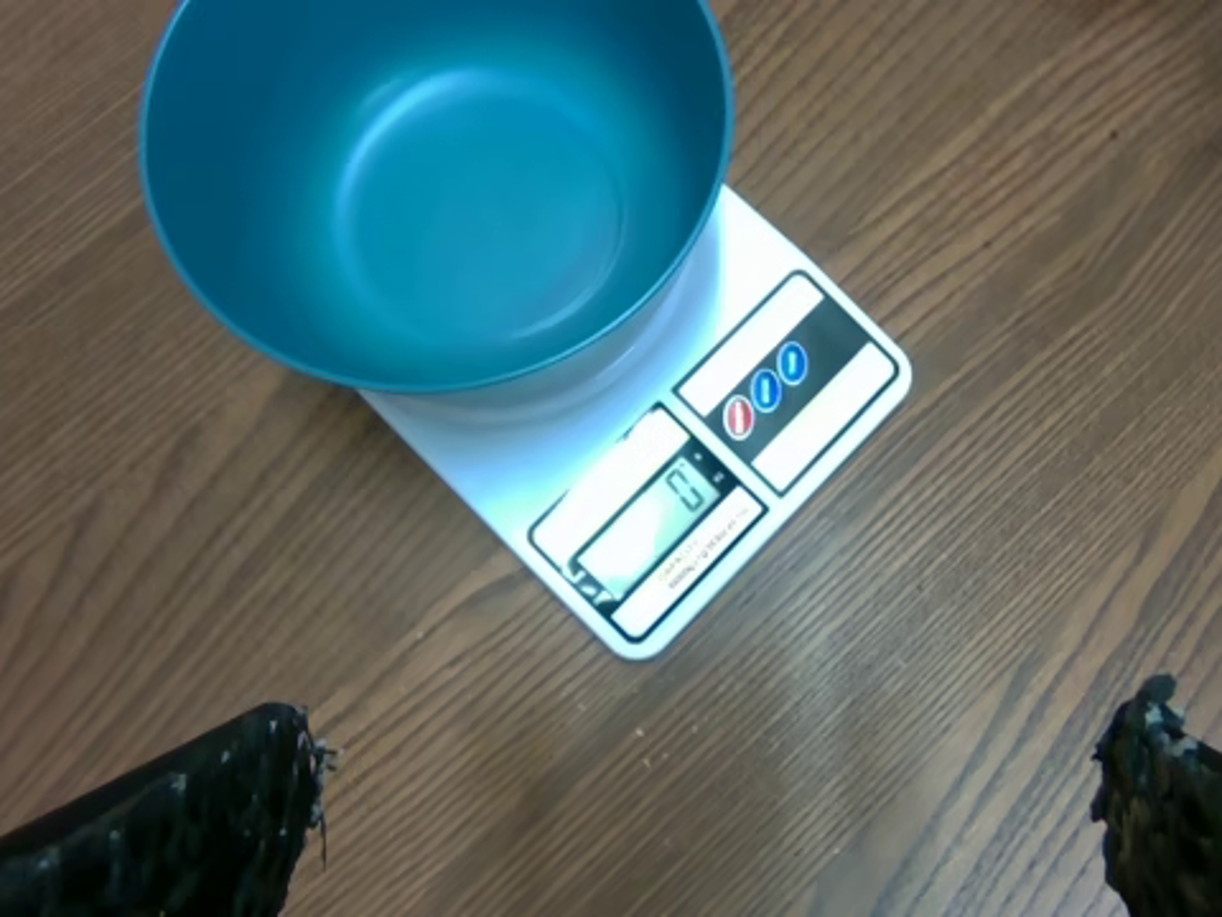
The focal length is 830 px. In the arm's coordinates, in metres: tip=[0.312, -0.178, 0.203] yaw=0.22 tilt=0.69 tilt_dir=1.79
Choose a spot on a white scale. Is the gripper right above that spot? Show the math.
White scale: at (640, 459)
Spot straight below the gripper: (711, 688)
Error right in the picture ≈ -0.026 m
Error up in the picture ≈ 0.080 m
Picture right, in the arm's axes = (cos(yaw), sin(yaw)) = (cos(0.22), sin(0.22)) = (0.976, 0.218)
Picture up, in the arm's axes = (-sin(yaw), cos(yaw)) = (-0.218, 0.976)
Move = error right * picture right + error up * picture up = -0.026 * (0.976, 0.218) + 0.080 * (-0.218, 0.976) = (-0.043, 0.072) m
Target = tip + move = (0.312, -0.178) + (-0.043, 0.072) = (0.269, -0.106) m
Length of the move = sqrt((-0.043)^2 + 0.072^2) = 0.084 m
Lined up (within 0.02 m)? 0.084 >= 0.02, so no
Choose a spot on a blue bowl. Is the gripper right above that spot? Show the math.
Blue bowl: at (436, 164)
Spot straight below the gripper: (711, 688)
Error right in the picture ≈ -0.102 m
Error up in the picture ≈ 0.183 m
Picture right, in the arm's axes = (cos(yaw), sin(yaw)) = (cos(0.22), sin(0.22)) = (0.976, 0.218)
Picture up, in the arm's axes = (-sin(yaw), cos(yaw)) = (-0.218, 0.976)
Move = error right * picture right + error up * picture up = -0.102 * (0.976, 0.218) + 0.183 * (-0.218, 0.976) = (-0.139, 0.156) m
Target = tip + move = (0.312, -0.178) + (-0.139, 0.156) = (0.173, -0.022) m
Length of the move = sqrt((-0.139)^2 + 0.156^2) = 0.209 m
Lined up (within 0.02 m)? 0.209 >= 0.02, so no
